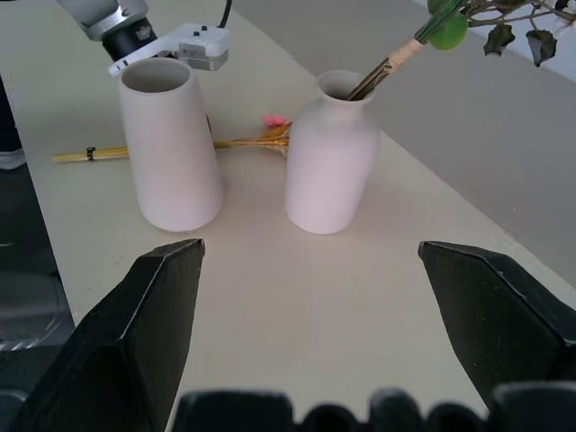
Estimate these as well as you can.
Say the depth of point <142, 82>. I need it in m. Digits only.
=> 0.273
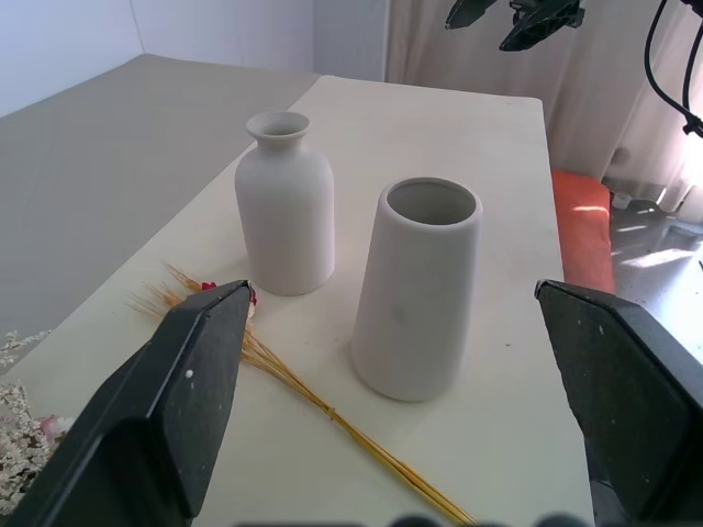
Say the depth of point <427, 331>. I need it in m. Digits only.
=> 0.260
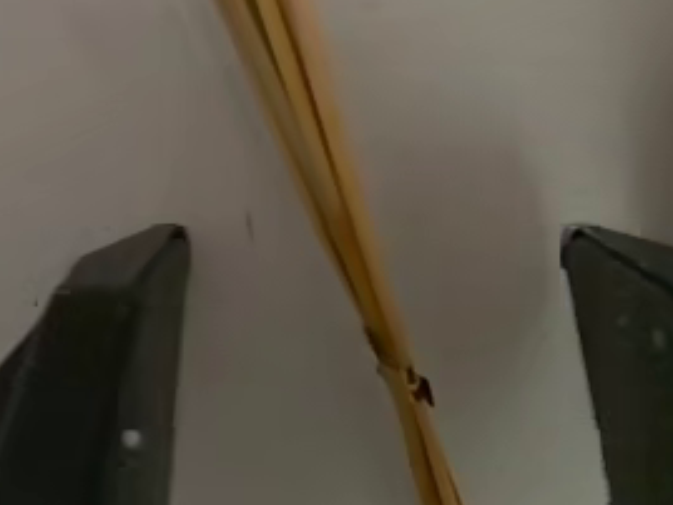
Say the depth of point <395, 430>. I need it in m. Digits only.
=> 0.113
